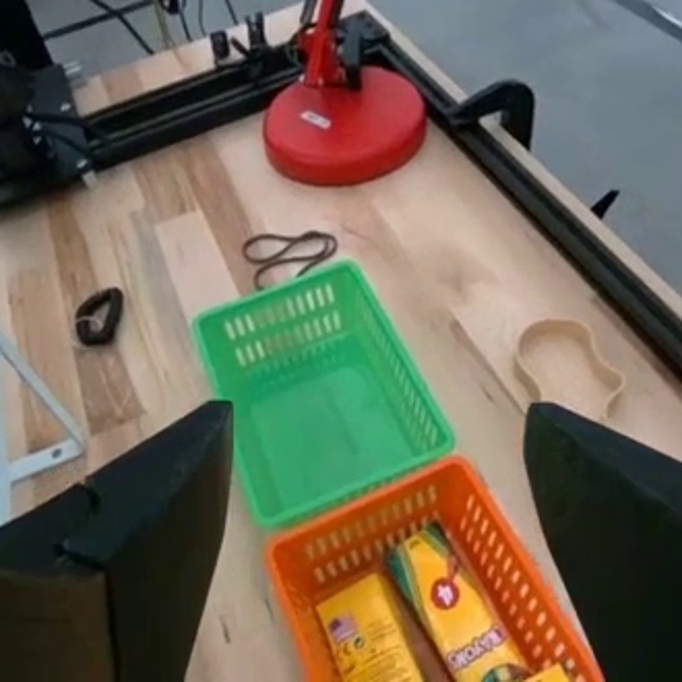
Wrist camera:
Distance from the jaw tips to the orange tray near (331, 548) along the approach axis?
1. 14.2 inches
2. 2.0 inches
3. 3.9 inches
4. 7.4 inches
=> 4.
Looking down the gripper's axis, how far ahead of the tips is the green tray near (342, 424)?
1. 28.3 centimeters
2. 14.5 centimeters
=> 1.
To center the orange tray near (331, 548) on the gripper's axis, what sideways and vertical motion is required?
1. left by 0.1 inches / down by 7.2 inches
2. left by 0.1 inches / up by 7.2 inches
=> 1.
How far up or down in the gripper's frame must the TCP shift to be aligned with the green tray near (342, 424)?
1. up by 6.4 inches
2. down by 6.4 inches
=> 2.
